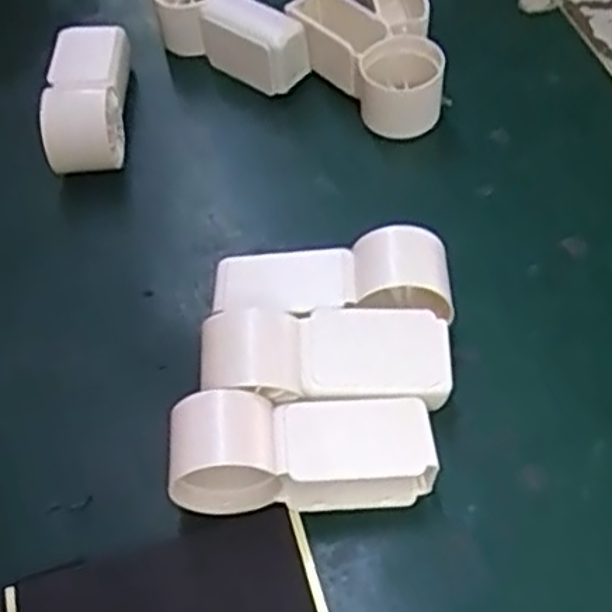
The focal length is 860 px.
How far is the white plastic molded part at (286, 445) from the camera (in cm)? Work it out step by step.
Edges: (170, 452), (437, 452)
Physical span ≈ 9.5 cm
Apparent span = 437 - 170 = 267 px
Distance from the camera = focal length · physical span / apparent span = 860 · 9.5 / 267 = 30.6 cm
